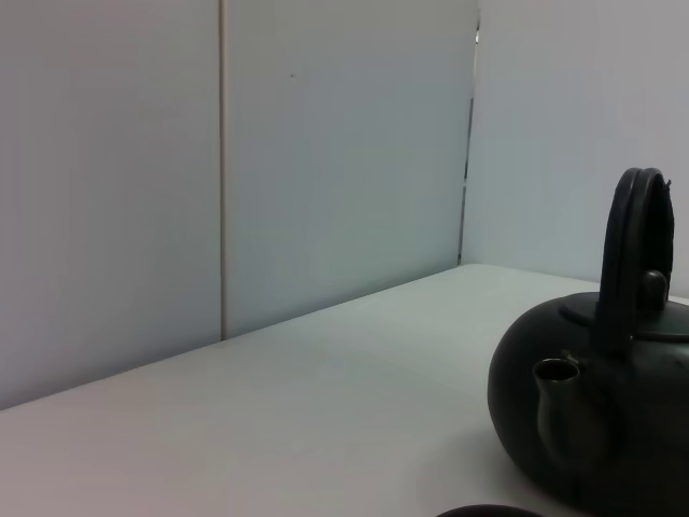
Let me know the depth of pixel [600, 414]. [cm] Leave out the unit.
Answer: 27.4
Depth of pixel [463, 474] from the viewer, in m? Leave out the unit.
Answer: 0.337
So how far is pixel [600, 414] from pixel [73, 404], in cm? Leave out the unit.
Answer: 30.3
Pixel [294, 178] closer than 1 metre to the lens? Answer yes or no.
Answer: yes
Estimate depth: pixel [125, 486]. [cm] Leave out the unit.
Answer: 32.0
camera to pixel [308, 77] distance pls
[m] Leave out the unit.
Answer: 0.554
